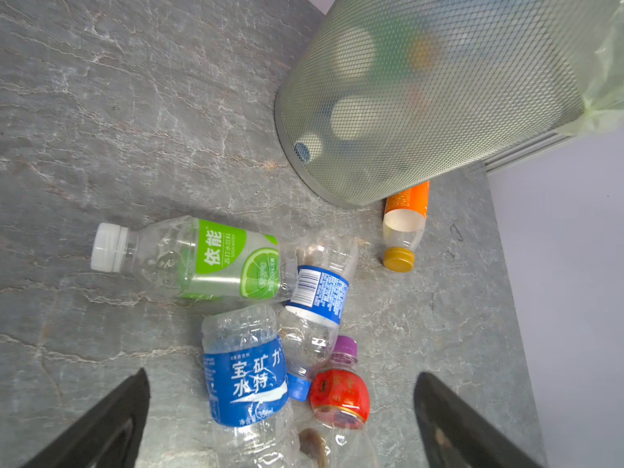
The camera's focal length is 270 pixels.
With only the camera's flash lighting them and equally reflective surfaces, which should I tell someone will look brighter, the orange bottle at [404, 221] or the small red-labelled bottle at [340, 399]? the small red-labelled bottle
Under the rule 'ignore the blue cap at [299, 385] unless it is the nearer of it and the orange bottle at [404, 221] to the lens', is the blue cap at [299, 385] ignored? no
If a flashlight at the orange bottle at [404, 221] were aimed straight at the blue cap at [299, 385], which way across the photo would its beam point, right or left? left
